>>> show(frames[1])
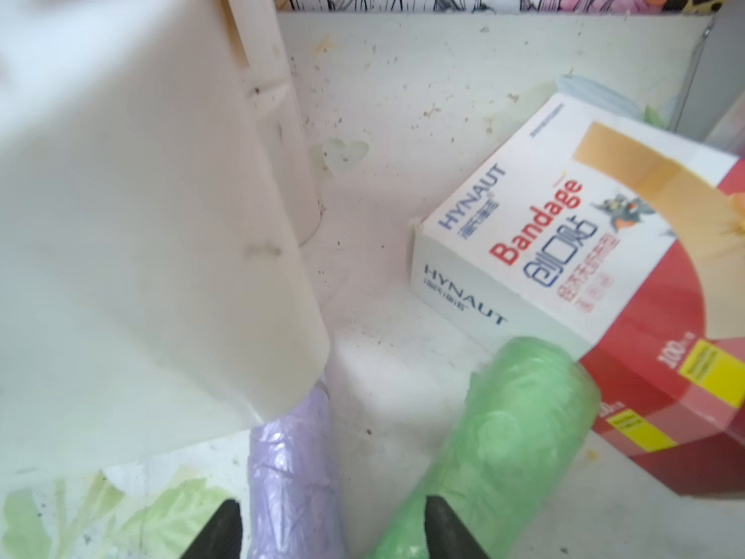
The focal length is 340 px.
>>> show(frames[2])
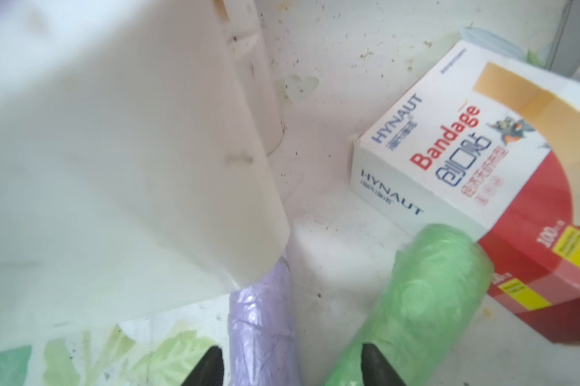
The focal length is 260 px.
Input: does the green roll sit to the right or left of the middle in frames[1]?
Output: right
